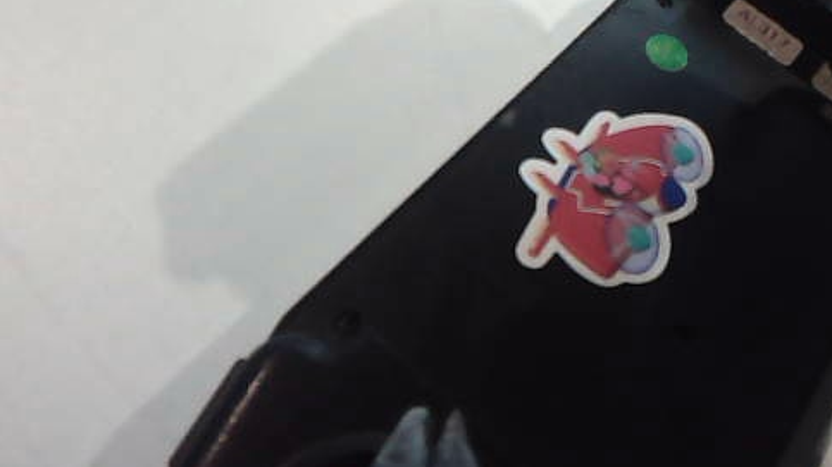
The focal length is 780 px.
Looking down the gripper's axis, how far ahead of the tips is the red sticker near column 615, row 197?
6.5 cm from the fingertips.

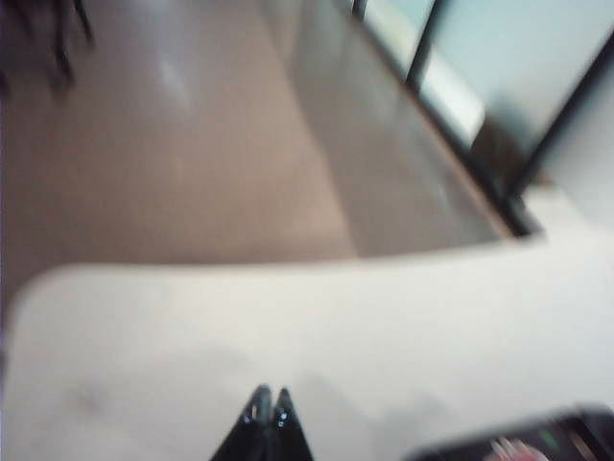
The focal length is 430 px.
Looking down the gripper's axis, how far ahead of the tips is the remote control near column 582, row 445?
15.9 cm from the fingertips.

